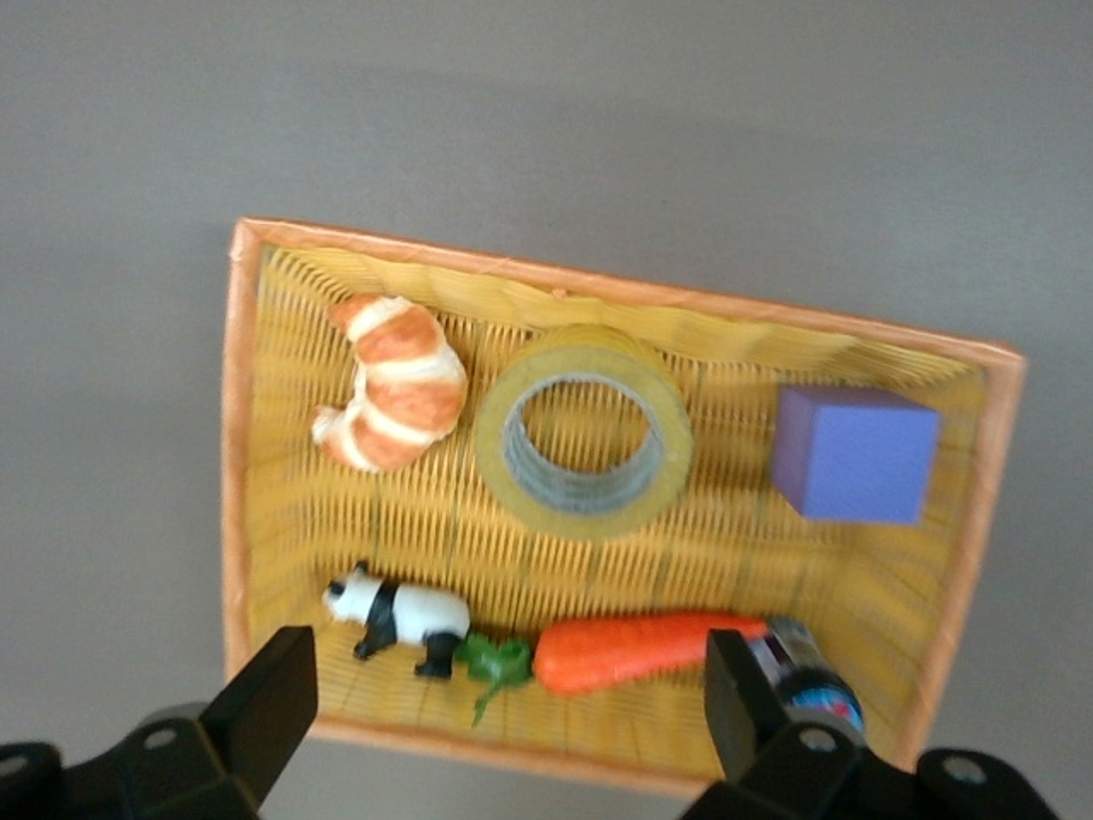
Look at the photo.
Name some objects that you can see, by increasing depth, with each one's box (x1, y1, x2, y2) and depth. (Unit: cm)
1. blue cube: [772, 386, 939, 524]; 33.1 cm
2. toy croissant: [311, 296, 466, 473]; 34.5 cm
3. yellow tape roll: [475, 325, 693, 540]; 36.4 cm
4. small bottle: [750, 618, 864, 733]; 37.5 cm
5. wicker basket: [222, 219, 1025, 796]; 38.3 cm
6. toy panda: [323, 560, 470, 678]; 39.5 cm
7. orange toy carrot: [533, 612, 769, 695]; 39.8 cm

